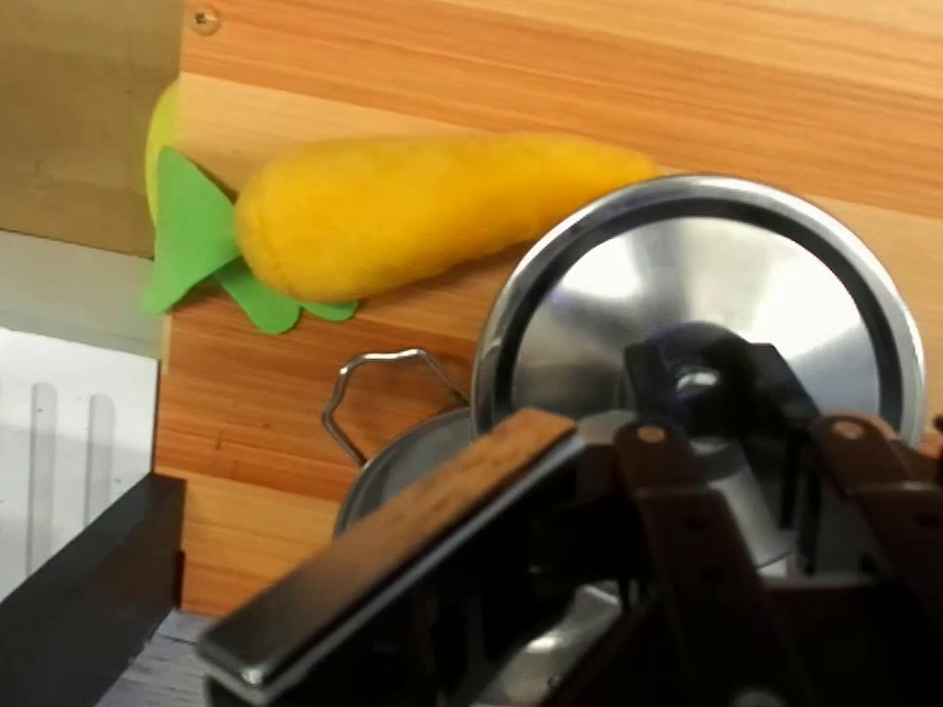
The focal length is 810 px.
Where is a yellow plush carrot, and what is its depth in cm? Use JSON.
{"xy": [362, 213], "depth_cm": 19.8}
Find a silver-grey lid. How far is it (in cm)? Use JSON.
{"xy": [694, 248], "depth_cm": 17.9}
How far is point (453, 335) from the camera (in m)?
0.238
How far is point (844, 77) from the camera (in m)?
0.217
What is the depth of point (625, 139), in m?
0.225
